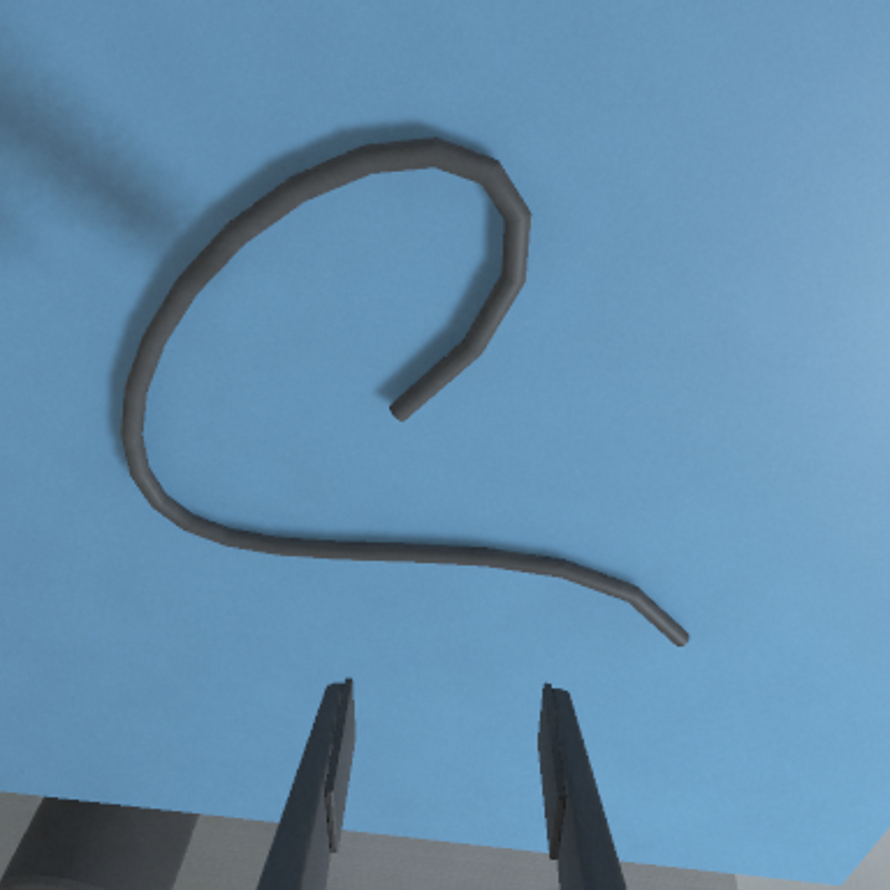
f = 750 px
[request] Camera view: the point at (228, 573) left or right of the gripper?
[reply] left
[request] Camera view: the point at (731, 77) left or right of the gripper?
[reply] right
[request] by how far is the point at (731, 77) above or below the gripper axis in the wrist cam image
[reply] 9.3 cm up
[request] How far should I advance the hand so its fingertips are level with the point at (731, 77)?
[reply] ~5.5 cm
